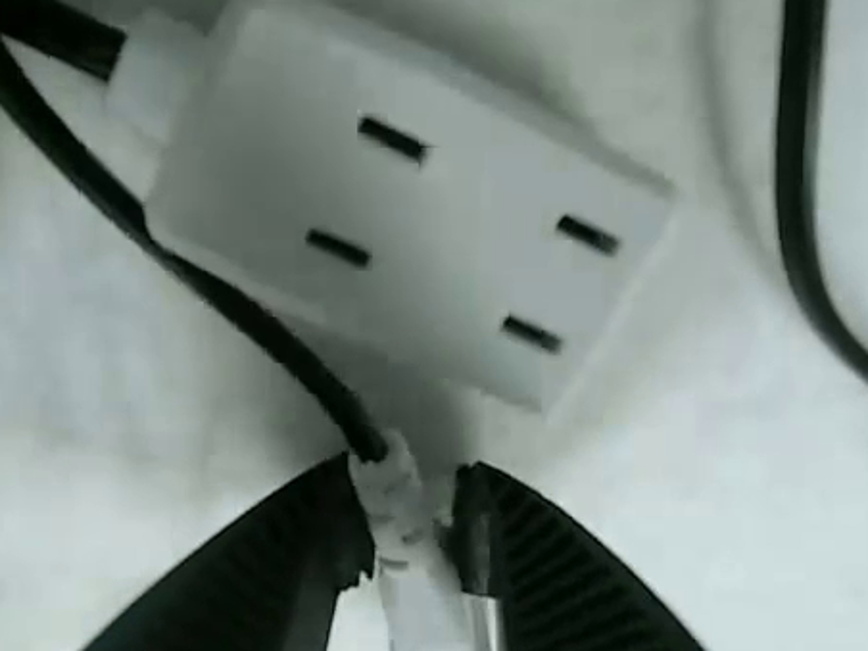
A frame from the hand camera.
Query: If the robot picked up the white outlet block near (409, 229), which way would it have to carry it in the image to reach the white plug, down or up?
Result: down
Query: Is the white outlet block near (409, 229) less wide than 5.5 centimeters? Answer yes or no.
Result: yes
